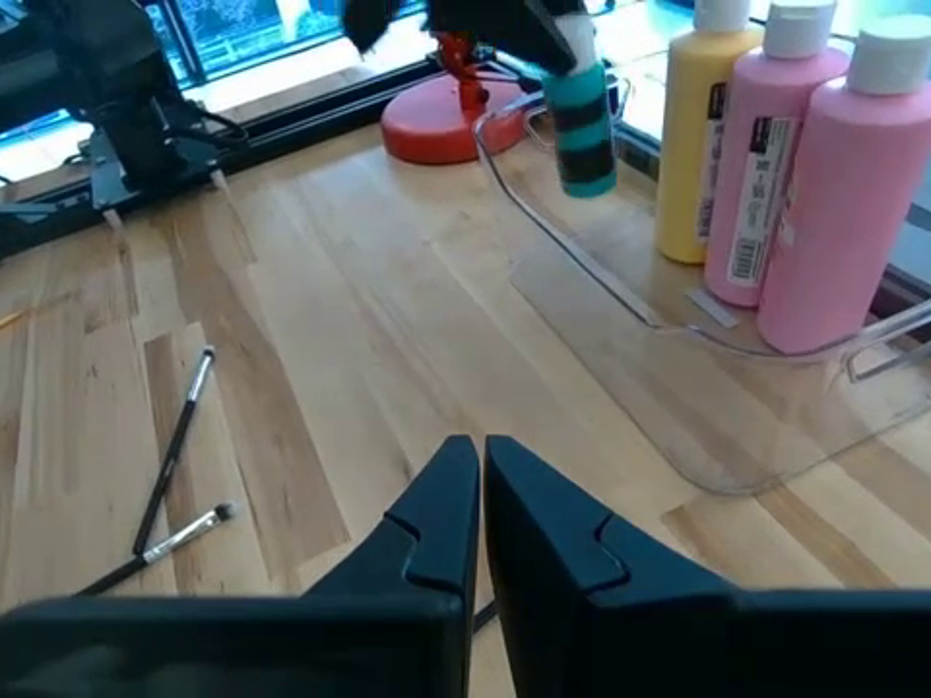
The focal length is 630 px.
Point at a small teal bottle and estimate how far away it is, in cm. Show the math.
Position in the image: (577, 94)
Opposite edges: (549, 110), (608, 100)
Apparent span = √((608 - 549)² + (110 - 100)²) = 60 px
Physical span ≈ 3.2 cm
Distance from the camera = focal length × physical span / apparent span = 630 × 3.2 / 60 = 33.6 cm
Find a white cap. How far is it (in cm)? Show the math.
Position in the image: (900, 39)
Opposite edges: (856, 43), (930, 65)
Apparent span = √((930 - 856)² + (65 - 43)²) = 77 px
Physical span ≈ 2.8 cm
Distance from the camera = focal length × physical span / apparent span = 630 × 2.8 / 77 = 22.9 cm
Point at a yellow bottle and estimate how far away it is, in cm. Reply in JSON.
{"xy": [706, 51], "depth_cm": 32.2}
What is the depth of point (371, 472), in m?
0.34
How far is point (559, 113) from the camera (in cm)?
34.0
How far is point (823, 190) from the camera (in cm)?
27.5
